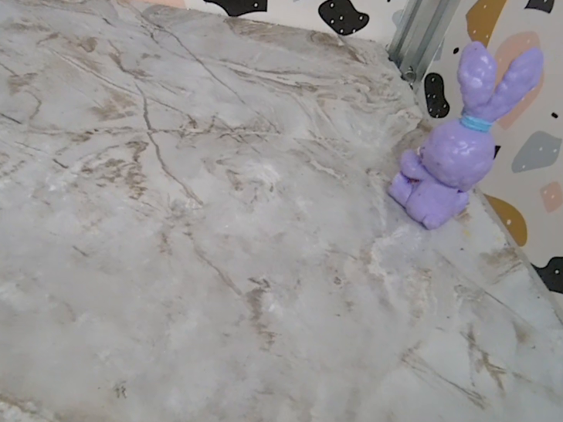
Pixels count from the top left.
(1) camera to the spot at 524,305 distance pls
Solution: 27.6 cm
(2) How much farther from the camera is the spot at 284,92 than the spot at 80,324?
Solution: 17.0 cm
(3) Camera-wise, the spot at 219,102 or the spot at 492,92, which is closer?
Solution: the spot at 492,92
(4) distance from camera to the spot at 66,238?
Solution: 21.7 cm
